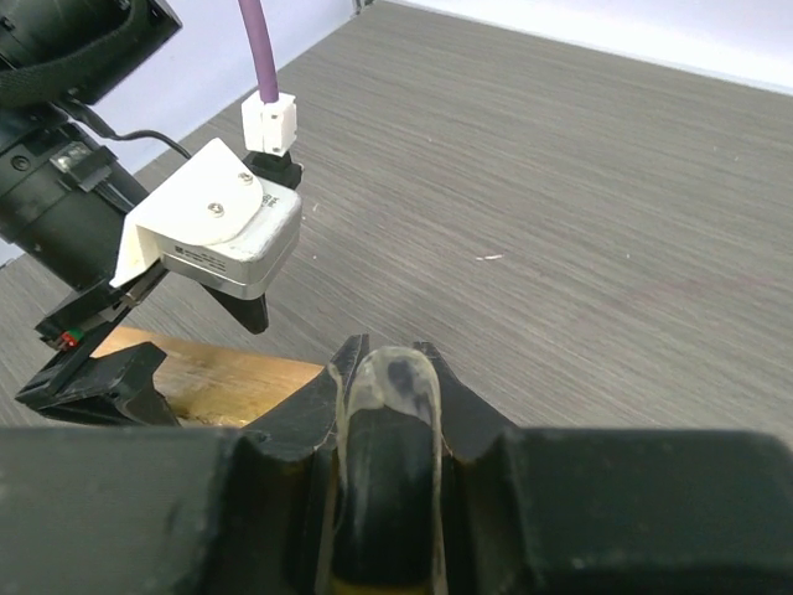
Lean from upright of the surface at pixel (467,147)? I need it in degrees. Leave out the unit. 90
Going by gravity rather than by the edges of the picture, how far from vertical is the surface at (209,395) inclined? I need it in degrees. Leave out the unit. 80
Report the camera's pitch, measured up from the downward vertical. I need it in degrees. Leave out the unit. 36
